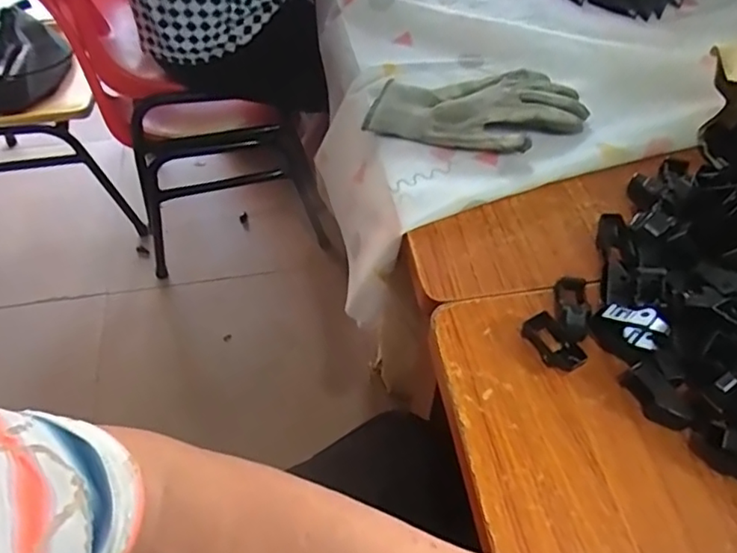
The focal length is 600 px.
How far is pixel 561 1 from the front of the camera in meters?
0.767

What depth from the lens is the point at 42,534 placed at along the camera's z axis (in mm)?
231

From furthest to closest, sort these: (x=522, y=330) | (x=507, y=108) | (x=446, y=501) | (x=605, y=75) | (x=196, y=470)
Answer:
1. (x=605, y=75)
2. (x=507, y=108)
3. (x=446, y=501)
4. (x=522, y=330)
5. (x=196, y=470)

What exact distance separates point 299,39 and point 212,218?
52.4 cm

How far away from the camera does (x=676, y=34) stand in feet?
2.312

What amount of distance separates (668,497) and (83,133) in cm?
138.6

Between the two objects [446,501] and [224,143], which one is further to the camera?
[224,143]

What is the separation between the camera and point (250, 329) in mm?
1162

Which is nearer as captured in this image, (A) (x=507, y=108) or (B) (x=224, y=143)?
(A) (x=507, y=108)

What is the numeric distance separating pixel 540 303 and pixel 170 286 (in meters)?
0.899

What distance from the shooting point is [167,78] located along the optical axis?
0.932 m

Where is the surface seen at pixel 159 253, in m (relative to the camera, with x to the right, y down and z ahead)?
(-0.414, -0.045, 1.182)

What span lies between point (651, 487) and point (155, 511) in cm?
30.8

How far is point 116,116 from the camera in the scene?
101.8cm

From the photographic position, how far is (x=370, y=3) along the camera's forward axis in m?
0.720

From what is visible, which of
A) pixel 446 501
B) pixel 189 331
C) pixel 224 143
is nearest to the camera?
pixel 446 501

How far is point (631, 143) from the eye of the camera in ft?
1.902

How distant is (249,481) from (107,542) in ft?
0.243

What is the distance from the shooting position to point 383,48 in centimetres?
70.0

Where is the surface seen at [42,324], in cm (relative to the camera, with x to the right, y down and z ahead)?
(-64.8, 9.6, 118.6)

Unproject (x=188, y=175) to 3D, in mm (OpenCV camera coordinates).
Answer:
(-319, -180, 1058)

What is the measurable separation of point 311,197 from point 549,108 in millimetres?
636

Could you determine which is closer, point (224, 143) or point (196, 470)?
point (196, 470)
